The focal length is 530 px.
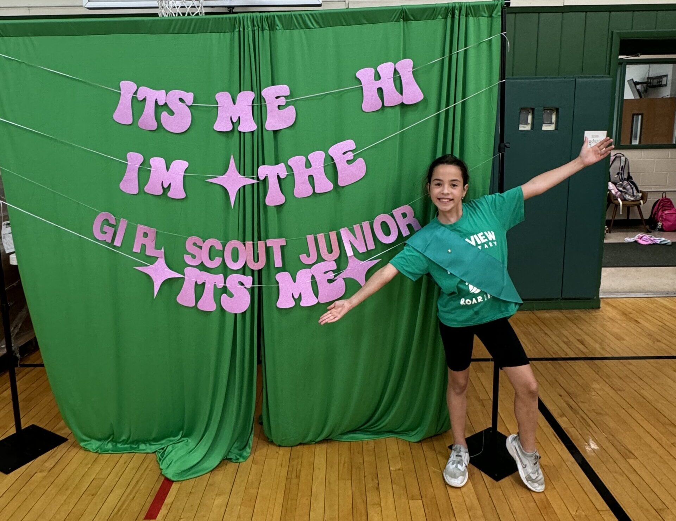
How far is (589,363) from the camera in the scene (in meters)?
3.49

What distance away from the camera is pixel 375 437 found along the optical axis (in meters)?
2.63

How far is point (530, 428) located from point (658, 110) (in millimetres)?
7235

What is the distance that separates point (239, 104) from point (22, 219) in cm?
112

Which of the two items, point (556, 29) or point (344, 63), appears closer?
point (344, 63)

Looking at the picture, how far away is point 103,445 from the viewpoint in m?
2.61

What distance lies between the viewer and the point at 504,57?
2.17 meters

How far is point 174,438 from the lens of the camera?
260 cm

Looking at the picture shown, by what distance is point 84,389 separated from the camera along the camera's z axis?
2.54m

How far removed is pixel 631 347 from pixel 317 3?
3.30 m

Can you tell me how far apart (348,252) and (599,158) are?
110cm

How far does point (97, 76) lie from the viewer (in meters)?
2.27

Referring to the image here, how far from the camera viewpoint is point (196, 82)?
2.26m

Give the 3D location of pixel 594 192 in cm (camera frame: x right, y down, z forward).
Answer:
(208, -55, 430)

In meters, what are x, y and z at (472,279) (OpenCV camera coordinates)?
(0.54, 0.08, 2.11)

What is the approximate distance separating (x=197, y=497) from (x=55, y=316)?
1.07 m

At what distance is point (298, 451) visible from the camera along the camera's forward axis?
256 centimetres

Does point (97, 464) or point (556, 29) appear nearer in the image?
point (97, 464)

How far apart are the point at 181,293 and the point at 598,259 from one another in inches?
139

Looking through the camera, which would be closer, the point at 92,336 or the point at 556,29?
the point at 92,336

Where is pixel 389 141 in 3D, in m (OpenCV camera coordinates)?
(0.23, -0.52, 2.31)
